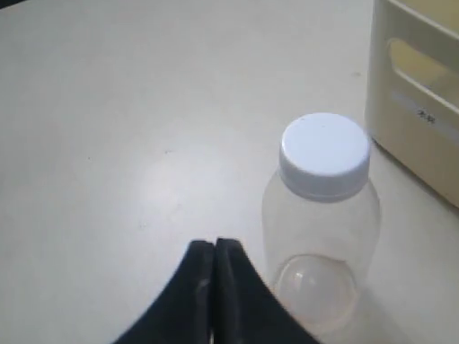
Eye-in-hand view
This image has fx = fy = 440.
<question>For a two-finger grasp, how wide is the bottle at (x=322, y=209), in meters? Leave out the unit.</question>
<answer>0.06</answer>
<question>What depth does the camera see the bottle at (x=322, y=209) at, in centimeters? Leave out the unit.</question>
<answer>20</answer>
